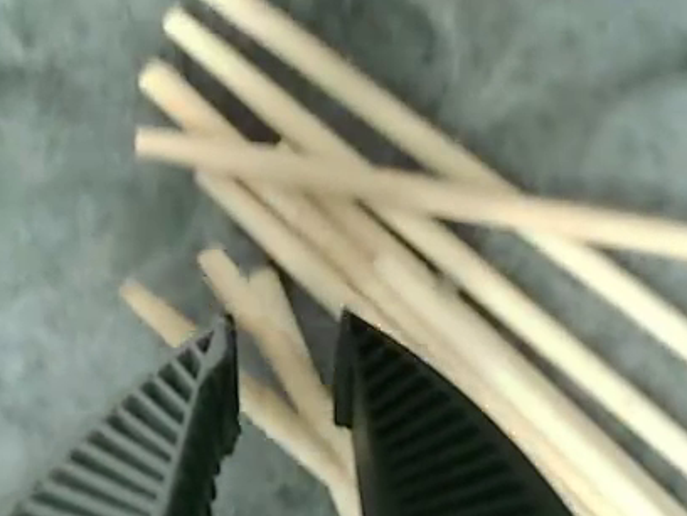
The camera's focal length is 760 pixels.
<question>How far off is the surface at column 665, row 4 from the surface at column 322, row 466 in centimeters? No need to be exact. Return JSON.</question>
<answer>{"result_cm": 10}</answer>
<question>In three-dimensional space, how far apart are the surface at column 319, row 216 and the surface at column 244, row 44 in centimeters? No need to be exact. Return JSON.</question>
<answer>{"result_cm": 3}</answer>
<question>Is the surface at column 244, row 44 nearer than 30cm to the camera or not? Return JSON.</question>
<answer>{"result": true}</answer>
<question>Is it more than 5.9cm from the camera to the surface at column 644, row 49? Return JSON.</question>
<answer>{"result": true}</answer>
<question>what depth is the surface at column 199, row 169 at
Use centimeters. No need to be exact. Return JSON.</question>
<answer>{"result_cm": 13}</answer>
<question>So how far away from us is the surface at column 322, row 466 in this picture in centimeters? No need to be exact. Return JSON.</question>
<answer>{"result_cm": 14}</answer>
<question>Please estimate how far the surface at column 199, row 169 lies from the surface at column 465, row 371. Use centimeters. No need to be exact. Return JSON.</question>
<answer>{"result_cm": 6}</answer>
